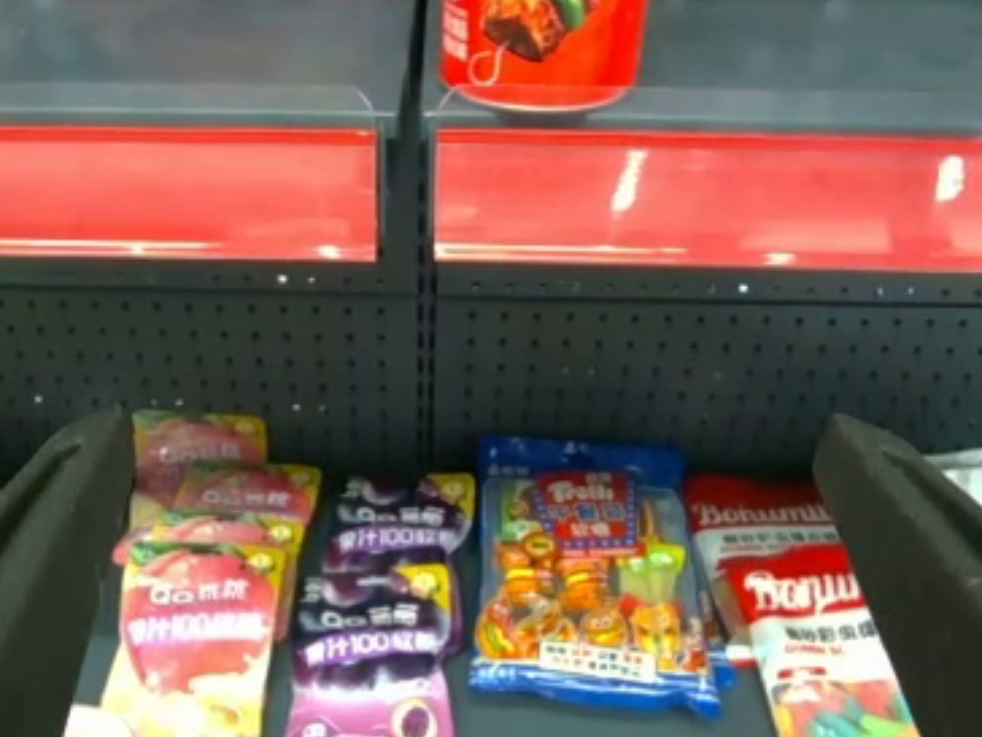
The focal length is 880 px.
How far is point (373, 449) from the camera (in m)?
0.72
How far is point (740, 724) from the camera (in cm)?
57.2
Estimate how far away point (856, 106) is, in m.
0.26
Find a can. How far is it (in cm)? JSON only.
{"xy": [538, 36], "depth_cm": 25.6}
